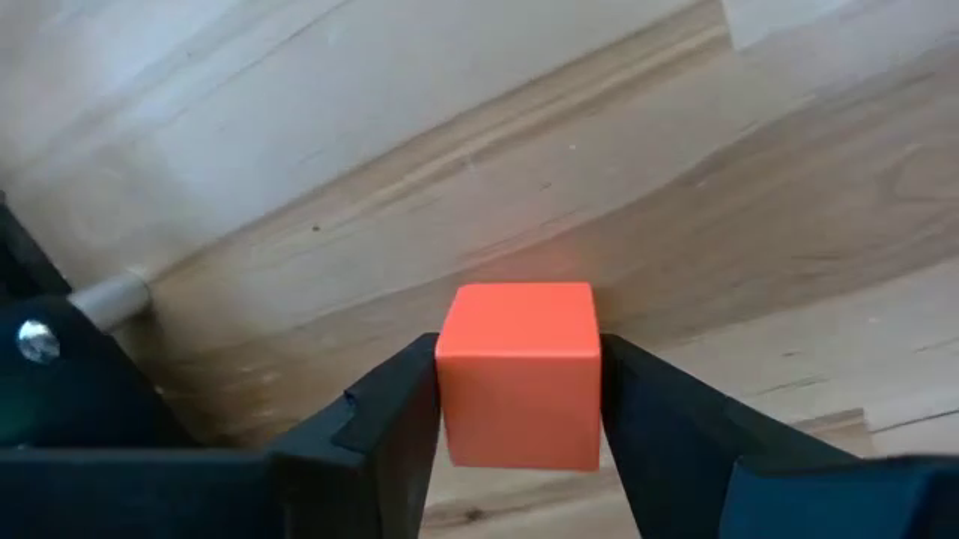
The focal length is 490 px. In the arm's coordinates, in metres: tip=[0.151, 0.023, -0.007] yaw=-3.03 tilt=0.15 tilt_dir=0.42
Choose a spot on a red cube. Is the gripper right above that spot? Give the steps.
Red cube: at (522, 373)
Spot straight below the gripper: (527, 358)
Gap right in the picture ≈ 0.000 m
Gap up in the picture ≈ 0.009 m (measured in the arm's xy plane; from this camera angle, the point appears below the landing spot)
Picture right, in the arm's axes = (cos(yaw), sin(yaw)) = (cos(-3.03), sin(-3.03)) = (-0.994, -0.111)
Picture up, in the arm's axes = (-sin(yaw), cos(yaw)) = (0.111, -0.994)
Move = gap right · picture right + gap up · picture up = 0.000 · (-0.994, -0.111) + 0.009 · (0.111, -0.994) = (0.001, -0.009) m
Target = tip + move = (0.151, 0.023) + (0.001, -0.009) = (0.152, 0.014) m
Length of the move = √(0.001² + (-0.009)²) = 0.009 m
Lined up (within 0.02 m)? 0.009 < 0.02, so yes
